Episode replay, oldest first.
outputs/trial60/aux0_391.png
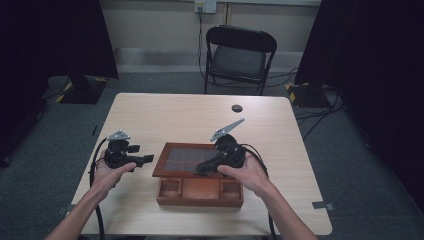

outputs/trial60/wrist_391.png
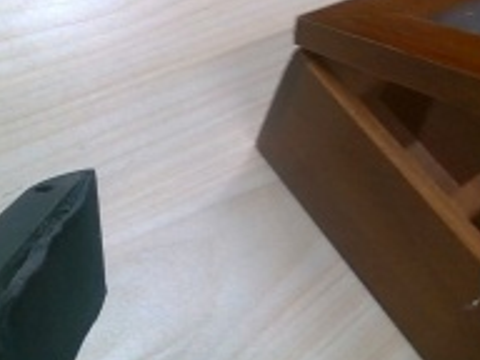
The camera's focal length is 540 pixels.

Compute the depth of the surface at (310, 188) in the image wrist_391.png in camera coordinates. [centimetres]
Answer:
19 cm
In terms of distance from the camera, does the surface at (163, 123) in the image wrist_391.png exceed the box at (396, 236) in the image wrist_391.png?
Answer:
Yes
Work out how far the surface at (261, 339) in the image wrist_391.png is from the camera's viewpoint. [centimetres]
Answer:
17 cm
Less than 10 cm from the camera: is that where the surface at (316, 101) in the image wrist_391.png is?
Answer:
No
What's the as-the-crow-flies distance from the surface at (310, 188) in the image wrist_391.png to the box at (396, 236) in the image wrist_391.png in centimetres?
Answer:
4 cm
